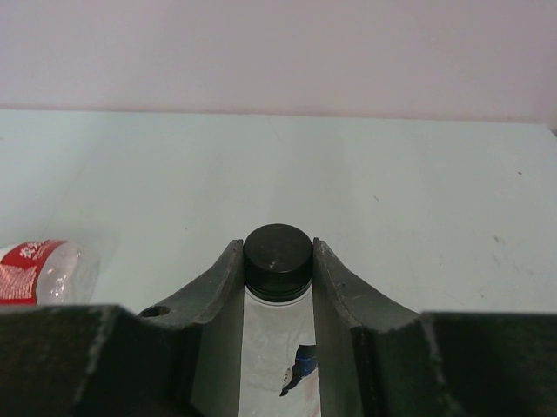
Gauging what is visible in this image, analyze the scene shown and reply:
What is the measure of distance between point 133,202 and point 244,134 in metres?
0.186

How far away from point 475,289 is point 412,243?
7.2 cm

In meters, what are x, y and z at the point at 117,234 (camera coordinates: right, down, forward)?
(-0.178, 0.026, 0.365)

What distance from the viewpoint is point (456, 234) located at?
369 millimetres

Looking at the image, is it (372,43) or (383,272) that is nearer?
(383,272)

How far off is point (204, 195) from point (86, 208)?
5.37 inches

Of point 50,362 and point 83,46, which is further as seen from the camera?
point 83,46

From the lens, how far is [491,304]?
312 millimetres

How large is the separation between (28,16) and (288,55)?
0.340 m

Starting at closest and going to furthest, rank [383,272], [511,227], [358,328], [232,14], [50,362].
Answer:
[50,362]
[358,328]
[383,272]
[511,227]
[232,14]

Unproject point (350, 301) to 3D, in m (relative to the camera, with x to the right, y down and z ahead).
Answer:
(0.016, 0.022, 0.082)

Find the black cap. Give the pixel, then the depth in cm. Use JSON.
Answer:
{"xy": [278, 265], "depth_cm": 13.0}

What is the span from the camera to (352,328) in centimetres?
6.7

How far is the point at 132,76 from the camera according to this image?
0.492m

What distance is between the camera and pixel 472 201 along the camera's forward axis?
0.406m

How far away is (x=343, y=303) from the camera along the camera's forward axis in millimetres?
82

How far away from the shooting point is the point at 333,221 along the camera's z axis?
0.381 meters

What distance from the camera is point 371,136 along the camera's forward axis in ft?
1.622
